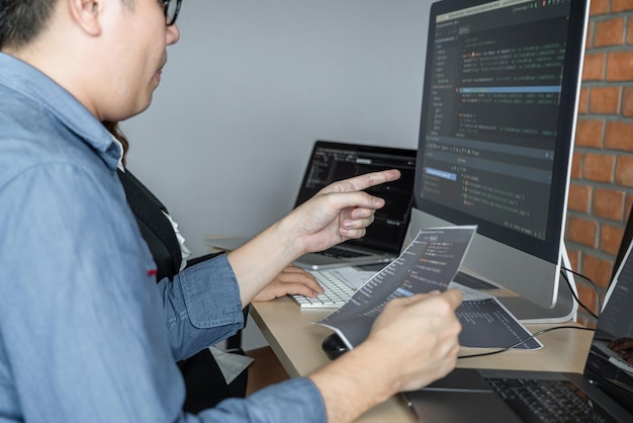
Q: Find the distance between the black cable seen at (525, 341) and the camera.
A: Somewhere near 4.8 feet.
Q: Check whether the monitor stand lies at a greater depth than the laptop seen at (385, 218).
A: No.
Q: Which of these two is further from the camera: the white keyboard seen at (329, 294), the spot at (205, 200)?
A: The spot at (205, 200), I'd say.
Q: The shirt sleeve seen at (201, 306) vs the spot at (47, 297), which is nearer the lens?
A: It looks like the spot at (47, 297) is nearer.
